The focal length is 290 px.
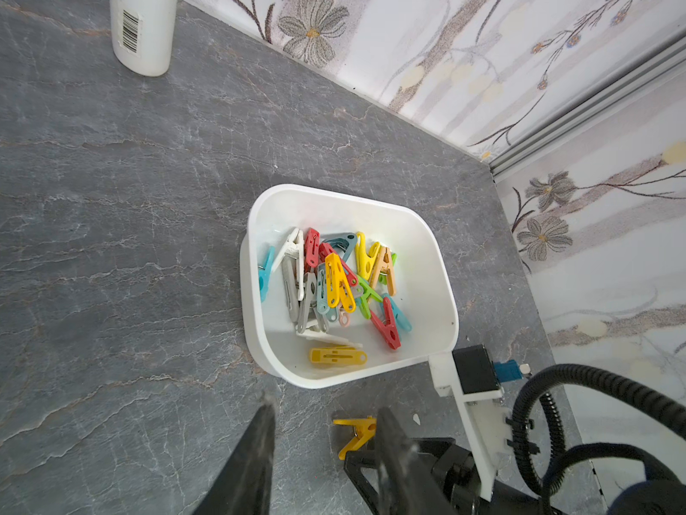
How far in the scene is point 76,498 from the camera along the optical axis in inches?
6.37

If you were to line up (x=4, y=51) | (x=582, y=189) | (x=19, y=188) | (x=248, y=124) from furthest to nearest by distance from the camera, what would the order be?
(x=582, y=189)
(x=248, y=124)
(x=4, y=51)
(x=19, y=188)

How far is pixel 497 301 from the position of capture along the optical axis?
0.545 m

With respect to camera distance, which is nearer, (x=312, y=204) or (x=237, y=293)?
(x=237, y=293)

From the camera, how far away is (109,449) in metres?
0.177

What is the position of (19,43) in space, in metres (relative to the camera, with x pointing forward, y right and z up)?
(0.219, -0.270, 0.167)

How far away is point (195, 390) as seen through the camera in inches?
8.53

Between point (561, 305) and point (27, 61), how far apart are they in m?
0.913

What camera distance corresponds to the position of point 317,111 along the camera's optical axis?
1.387 feet

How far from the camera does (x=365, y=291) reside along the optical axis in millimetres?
336

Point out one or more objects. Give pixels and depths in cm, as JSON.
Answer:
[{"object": "white storage box", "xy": [432, 277], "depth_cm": 36.2}]

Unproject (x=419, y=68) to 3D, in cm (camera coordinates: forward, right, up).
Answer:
(52.5, 13.6, 31.7)

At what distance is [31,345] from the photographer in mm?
170

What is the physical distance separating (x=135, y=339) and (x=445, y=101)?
0.643 meters

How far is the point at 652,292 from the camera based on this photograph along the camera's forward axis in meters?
0.574

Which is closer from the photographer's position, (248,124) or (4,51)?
(4,51)

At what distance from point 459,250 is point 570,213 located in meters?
0.346

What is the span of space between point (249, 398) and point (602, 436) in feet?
2.396
